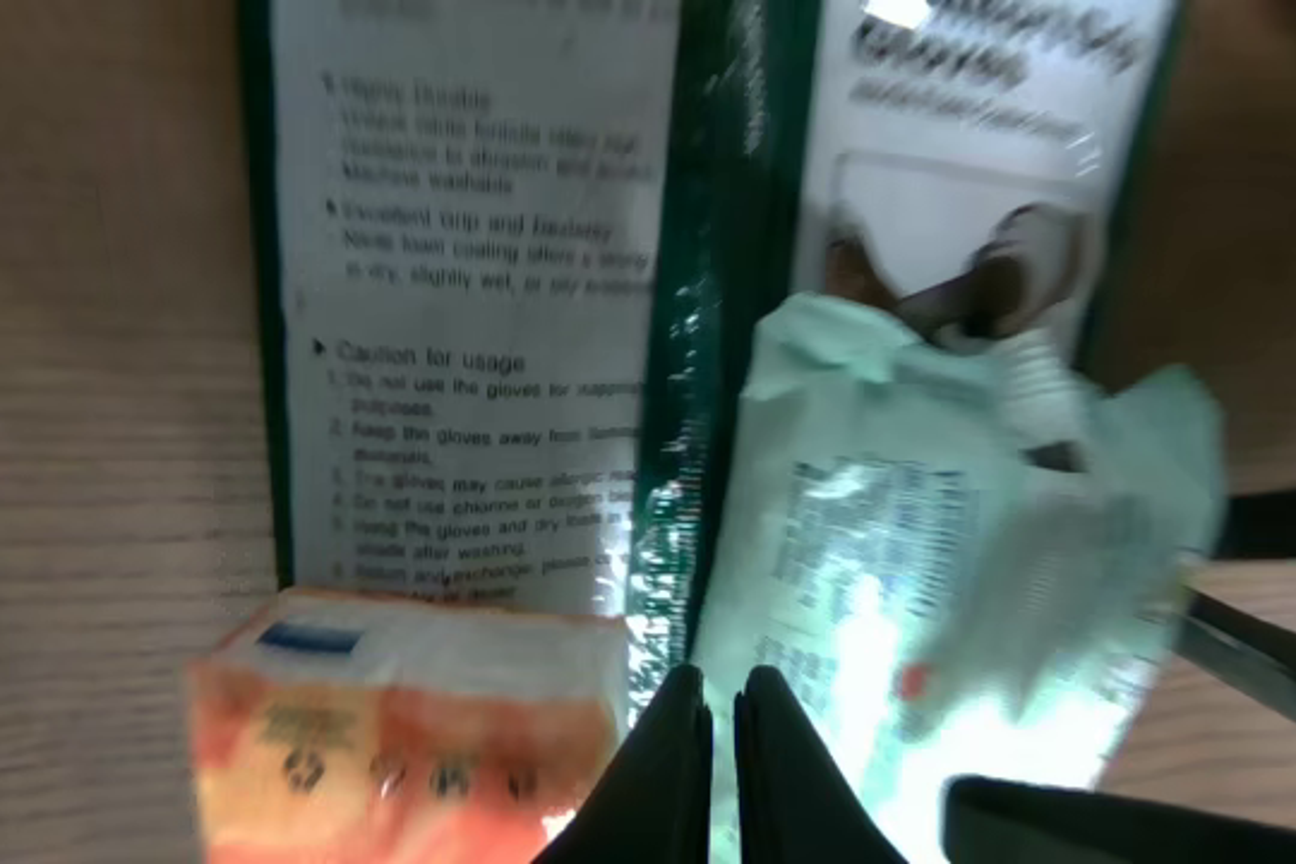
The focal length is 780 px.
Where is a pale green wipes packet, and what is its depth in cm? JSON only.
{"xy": [975, 505], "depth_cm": 10.2}
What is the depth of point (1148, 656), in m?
0.119
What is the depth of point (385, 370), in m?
0.107
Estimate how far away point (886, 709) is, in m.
0.108
